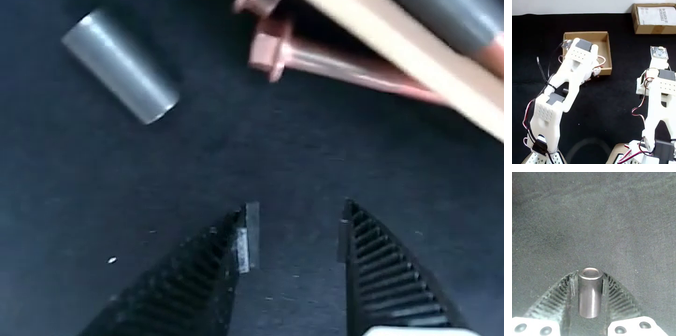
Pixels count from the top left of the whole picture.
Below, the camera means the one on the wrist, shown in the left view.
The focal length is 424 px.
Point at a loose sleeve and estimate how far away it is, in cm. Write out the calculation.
Location: (119, 67)
Edges: (104, 85), (142, 48)
Apparent span = √((142 − 104)² + (85 − 48)²) = 53 px
Actual span ≈ 1.7 cm
Depth = focal length × actual span / apparent span = 424 × 1.7 / 53 = 13.6 cm
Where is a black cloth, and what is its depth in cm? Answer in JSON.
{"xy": [309, 156], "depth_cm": 15.1}
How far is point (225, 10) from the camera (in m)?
0.13
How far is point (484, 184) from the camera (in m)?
0.15
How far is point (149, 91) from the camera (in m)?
0.14
